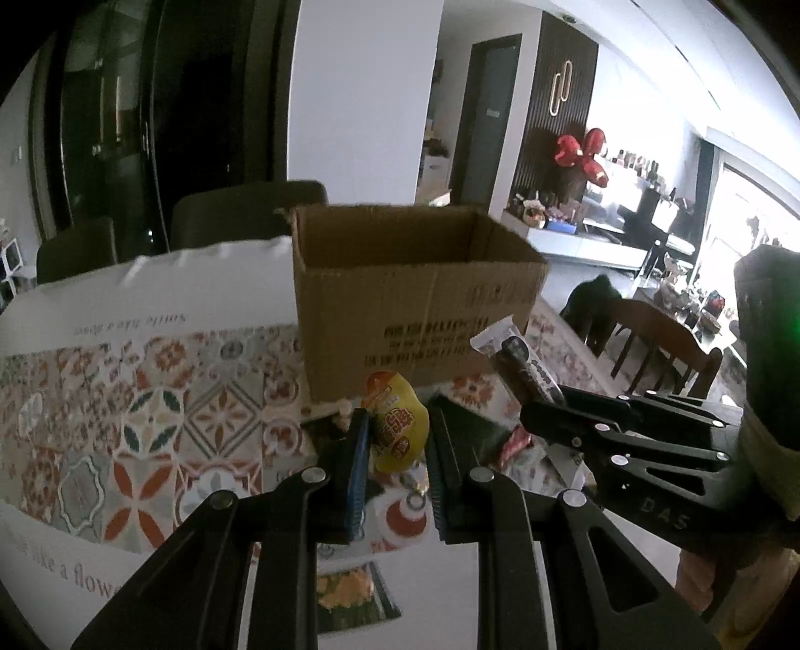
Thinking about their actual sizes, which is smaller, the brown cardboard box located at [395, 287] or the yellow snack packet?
yellow snack packet
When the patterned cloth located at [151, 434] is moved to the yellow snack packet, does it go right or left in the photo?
right
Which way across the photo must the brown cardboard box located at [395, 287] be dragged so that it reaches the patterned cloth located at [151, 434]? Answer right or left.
left
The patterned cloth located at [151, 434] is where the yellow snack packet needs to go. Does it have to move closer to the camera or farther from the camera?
farther
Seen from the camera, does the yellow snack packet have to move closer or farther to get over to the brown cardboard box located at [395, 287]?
farther
